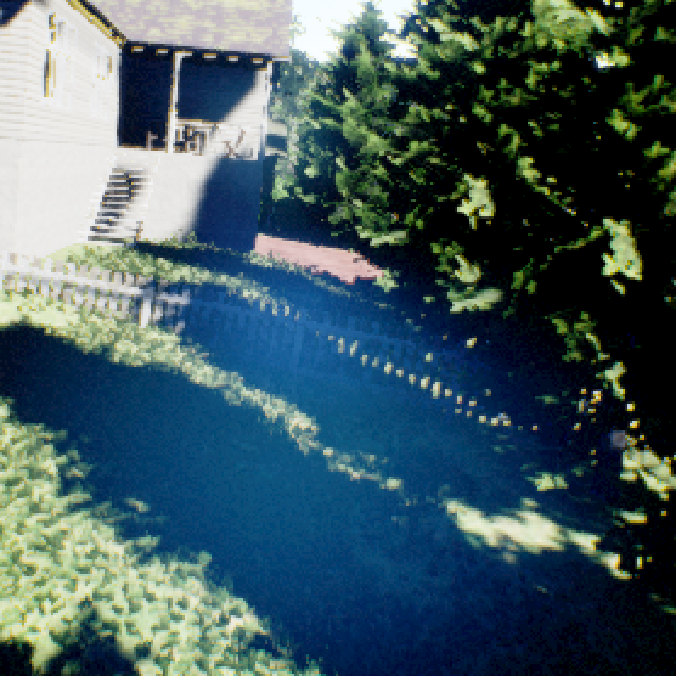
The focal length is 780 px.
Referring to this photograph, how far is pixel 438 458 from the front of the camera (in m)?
11.8

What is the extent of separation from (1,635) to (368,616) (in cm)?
312

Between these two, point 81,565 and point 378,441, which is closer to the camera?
point 81,565

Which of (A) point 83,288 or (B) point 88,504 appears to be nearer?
(B) point 88,504

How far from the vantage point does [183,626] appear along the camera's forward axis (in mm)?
6087

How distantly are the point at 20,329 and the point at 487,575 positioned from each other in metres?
7.52

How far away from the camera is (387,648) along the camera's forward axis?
6963mm

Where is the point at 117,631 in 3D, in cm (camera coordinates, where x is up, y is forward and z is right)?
(-202, 579, -158)

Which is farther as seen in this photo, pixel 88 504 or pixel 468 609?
pixel 468 609

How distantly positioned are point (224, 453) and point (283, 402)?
2835mm

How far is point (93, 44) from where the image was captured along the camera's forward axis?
19.8 meters

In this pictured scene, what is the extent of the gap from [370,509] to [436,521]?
0.79m

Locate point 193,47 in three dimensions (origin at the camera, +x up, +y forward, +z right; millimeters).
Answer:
(9346, 23545, -4655)

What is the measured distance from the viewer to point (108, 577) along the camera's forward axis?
631cm

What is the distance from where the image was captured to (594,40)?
9177 mm

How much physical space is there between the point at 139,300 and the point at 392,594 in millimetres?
7281

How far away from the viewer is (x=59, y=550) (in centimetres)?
651

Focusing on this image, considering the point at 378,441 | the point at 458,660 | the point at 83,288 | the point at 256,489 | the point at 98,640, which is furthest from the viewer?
the point at 83,288

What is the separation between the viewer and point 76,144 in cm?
1928

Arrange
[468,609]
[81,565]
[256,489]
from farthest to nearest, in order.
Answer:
[256,489] → [468,609] → [81,565]

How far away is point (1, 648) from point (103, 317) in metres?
8.39

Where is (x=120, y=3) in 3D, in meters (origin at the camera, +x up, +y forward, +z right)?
(11.37, 24.53, -7.41)

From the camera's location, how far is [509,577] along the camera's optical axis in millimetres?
8691
